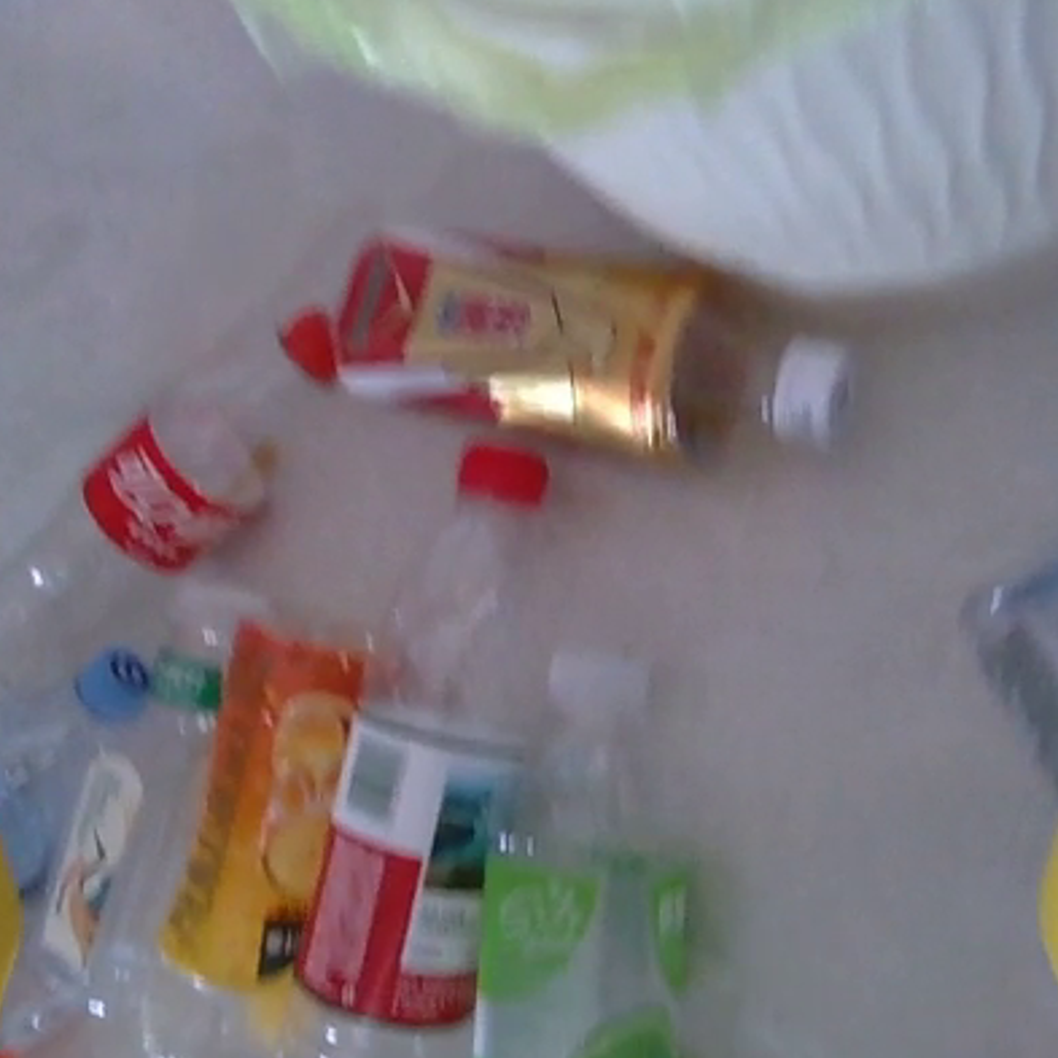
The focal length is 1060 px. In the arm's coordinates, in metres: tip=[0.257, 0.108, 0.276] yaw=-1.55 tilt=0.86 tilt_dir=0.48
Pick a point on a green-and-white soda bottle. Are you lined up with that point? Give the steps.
Green-and-white soda bottle: pixel (582, 967)
Where the gripper would land if lowered vertically: (930, 802)
Error right in the image ≈ -0.092 m
Error up in the image ≈ -0.044 m
Image right, in the arm's axes = (cos(yaw), sin(yaw)) = (cos(-1.55), sin(-1.55)) = (0.021, -1.000)
Image up, in the arm's axes = (-sin(yaw), cos(yaw)) = (1.000, 0.021)
Move = error right × image right + error up × image up = -0.092 × (0.021, -1.000) + (-0.044) × (1.000, 0.021) = (-0.046, 0.091) m
Goal = tip + move = (0.257, 0.108) + (-0.046, 0.091) = (0.211, 0.199) m
Distance to move = √((-0.046)² + 0.091²) = 0.102 m
Lined up (within 0.02 m)? 0.102 ≥ 0.02, so no
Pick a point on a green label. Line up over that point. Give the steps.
Green label: pixel (539, 911)
Where the gripper would land if lowered vertically: (930, 802)
Error right in the image ≈ -0.106 m
Error up in the image ≈ -0.030 m
Image right, in the arm's axes = (cos(yaw), sin(yaw)) = (cos(-1.55), sin(-1.55)) = (0.021, -1.000)
Image up, in the arm's axes = (-sin(yaw), cos(yaw)) = (1.000, 0.021)
Move = error right × image right + error up × image up = -0.106 × (0.021, -1.000) + (-0.030) × (1.000, 0.021) = (-0.032, 0.105) m
Goal = tip + move = (0.257, 0.108) + (-0.032, 0.105) = (0.225, 0.213) m
Distance to move = √((-0.032)² + 0.105²) = 0.110 m
Lined up before moving (within 0.02 m)? 0.110 ≥ 0.02, so no
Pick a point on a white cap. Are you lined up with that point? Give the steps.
White cap: pixel (808, 394)
Where the gripper would land if lowered vertically: (930, 802)
Error right in the image ≈ -0.015 m
Error up in the image ≈ 0.117 m
Image right, in the arm's axes = (cos(yaw), sin(yaw)) = (cos(-1.55), sin(-1.55)) = (0.021, -1.000)
Image up, in the arm's axes = (-sin(yaw), cos(yaw)) = (1.000, 0.021)
Move = error right × image right + error up × image up = -0.015 × (0.021, -1.000) + 0.117 × (1.000, 0.021) = (0.117, 0.017) m
Goal = tip + move = (0.257, 0.108) + (0.117, 0.017) = (0.374, 0.125) m
Distance to move = √(0.117² + 0.017²) = 0.118 m
Lined up (within 0.02 m)? 0.118 ≥ 0.02, so no
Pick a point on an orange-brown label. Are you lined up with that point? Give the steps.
Orange-brown label: pixel (289, 695)
Where the gripper would land if lowered vertically: (930, 802)
Error right in the image ≈ -0.200 m
Error up in the image ≈ 0.037 m
Image right, in the arm's axes = (cos(yaw), sin(yaw)) = (cos(-1.55), sin(-1.55)) = (0.021, -1.000)
Image up, in the arm's axes = (-sin(yaw), cos(yaw)) = (1.000, 0.021)
Move = error right × image right + error up × image up = -0.200 × (0.021, -1.000) + 0.037 × (1.000, 0.021) = (0.033, 0.201) m
Goal = tip + move = (0.257, 0.108) + (0.033, 0.201) = (0.290, 0.309) m
Distance to move = √(0.033² + 0.201²) = 0.204 m
Lined up (within 0.02 m)? 0.204 ≥ 0.02, so no
